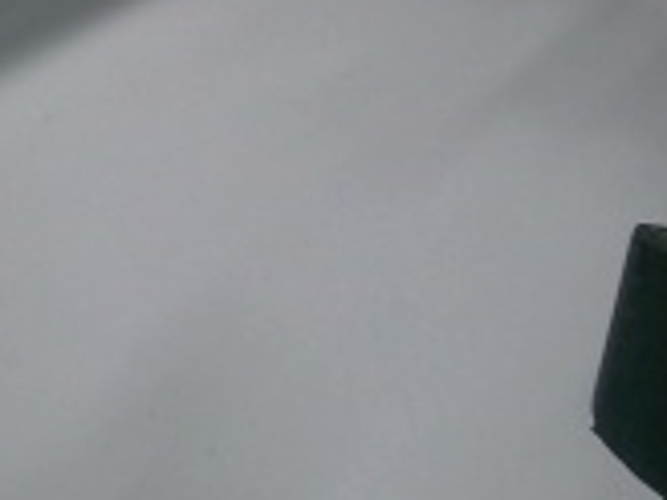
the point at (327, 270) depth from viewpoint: 22.9 cm.
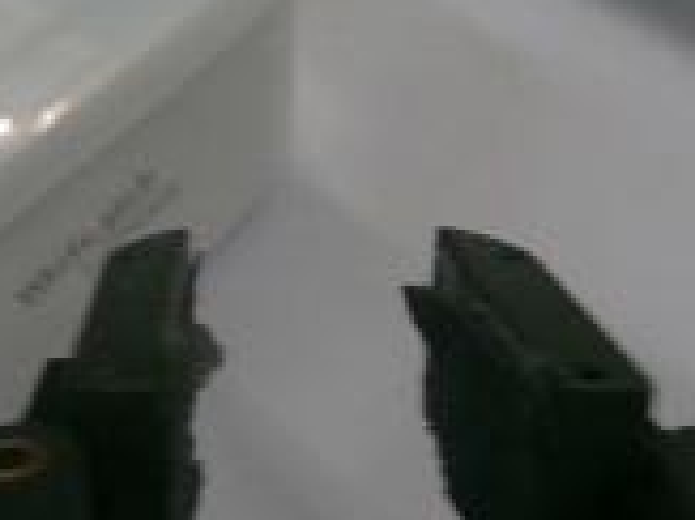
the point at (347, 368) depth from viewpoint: 15.9 cm.
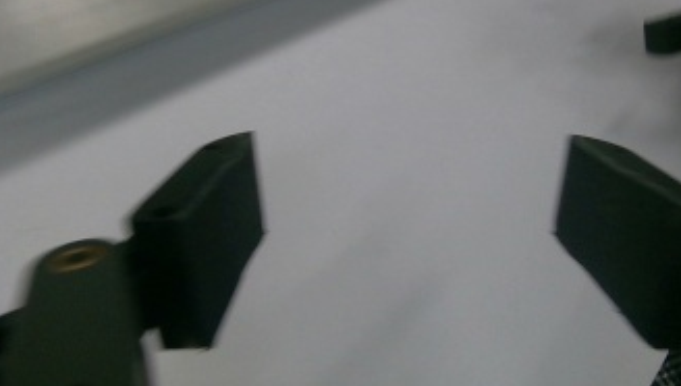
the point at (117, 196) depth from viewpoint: 20.4 cm.
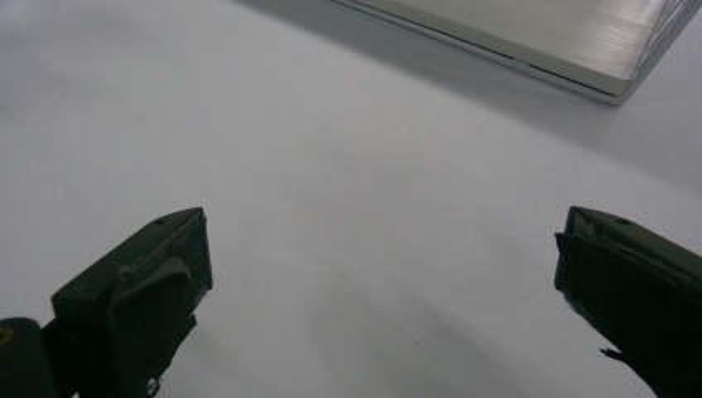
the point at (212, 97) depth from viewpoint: 20.6 cm.
